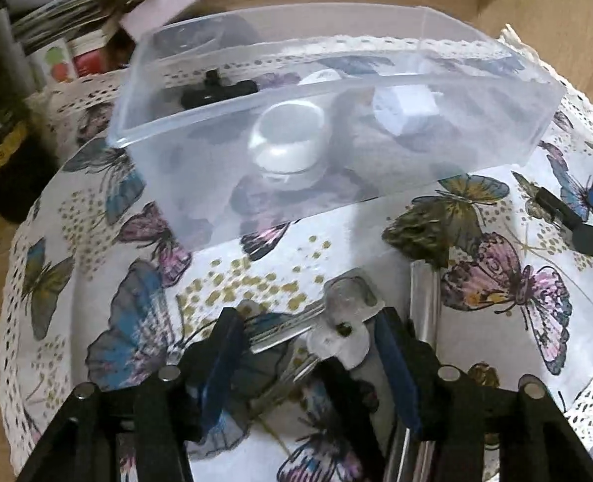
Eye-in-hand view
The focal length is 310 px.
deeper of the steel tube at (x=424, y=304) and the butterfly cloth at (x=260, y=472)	The steel tube
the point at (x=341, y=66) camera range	26 centimetres
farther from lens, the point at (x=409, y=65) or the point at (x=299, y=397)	The point at (x=409, y=65)
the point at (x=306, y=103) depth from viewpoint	10 centimetres
